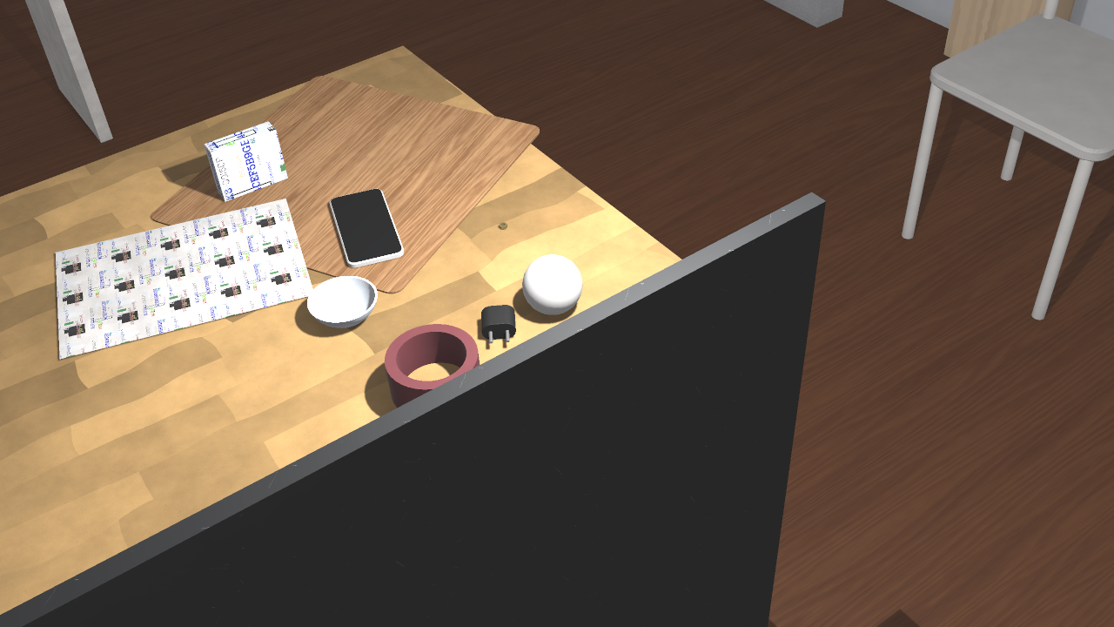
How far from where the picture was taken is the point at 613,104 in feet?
11.06

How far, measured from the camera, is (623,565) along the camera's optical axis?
1325 millimetres

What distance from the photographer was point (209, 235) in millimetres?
1496

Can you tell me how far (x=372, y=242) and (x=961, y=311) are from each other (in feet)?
5.47

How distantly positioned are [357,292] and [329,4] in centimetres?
277.2

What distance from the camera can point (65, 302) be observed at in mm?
1410

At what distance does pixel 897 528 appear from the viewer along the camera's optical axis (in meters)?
2.21

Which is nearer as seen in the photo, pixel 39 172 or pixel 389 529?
pixel 389 529

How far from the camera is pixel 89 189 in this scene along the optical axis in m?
1.59

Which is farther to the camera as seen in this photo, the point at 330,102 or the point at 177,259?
the point at 330,102

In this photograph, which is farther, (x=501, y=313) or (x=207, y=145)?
(x=207, y=145)

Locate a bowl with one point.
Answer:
(342, 301)

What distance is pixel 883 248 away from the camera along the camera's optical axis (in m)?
2.83

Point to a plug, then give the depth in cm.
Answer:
(498,322), 131.5 cm

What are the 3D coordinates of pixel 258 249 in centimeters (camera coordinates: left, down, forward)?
(37.9, -8.1, 147.0)

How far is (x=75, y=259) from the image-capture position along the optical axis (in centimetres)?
147.2

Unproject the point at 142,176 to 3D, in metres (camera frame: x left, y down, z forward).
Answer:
(0.575, -0.190, 1.607)

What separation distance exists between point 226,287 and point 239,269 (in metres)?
0.04

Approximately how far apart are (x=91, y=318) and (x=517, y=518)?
60.4cm
